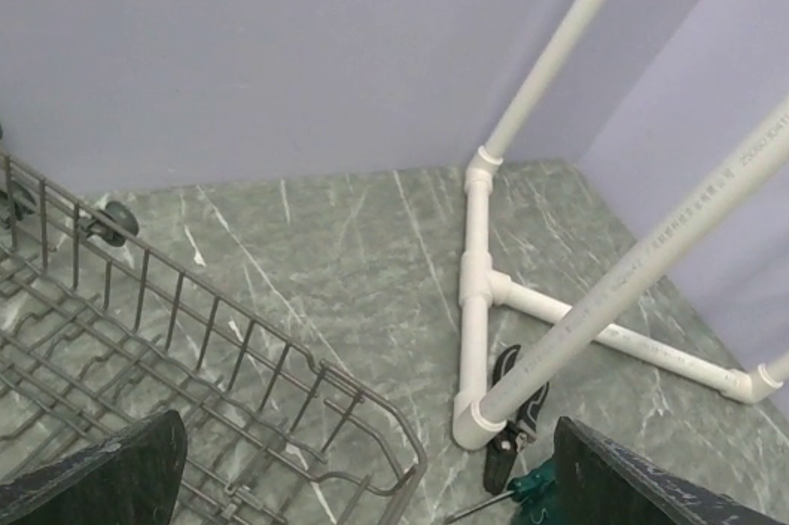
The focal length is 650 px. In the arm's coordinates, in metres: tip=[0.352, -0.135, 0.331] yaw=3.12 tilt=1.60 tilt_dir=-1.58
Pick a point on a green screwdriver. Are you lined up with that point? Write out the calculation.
Green screwdriver: pixel (530, 485)
Spot straight below the gripper: below the image
Offset right in the image ≈ 0.235 m
Offset up in the image ≈ 0.181 m
Image right, in the arm's axes = (cos(yaw), sin(yaw)) = (cos(3.12), sin(3.12)) = (-1.000, 0.022)
Image up, in the arm's axes = (-sin(yaw), cos(yaw)) = (-0.022, -1.000)
Move = offset right × image right + offset up × image up = 0.235 × (-1.000, 0.022) + 0.181 × (-0.022, -1.000) = (-0.239, -0.176) m
New position = tip + move = (0.352, -0.135) + (-0.239, -0.176) = (0.113, -0.311) m
Distance to move = √((-0.239)² + (-0.176)²) = 0.297 m
Lined up (within 0.02 m)? 0.297 ≥ 0.02, so no
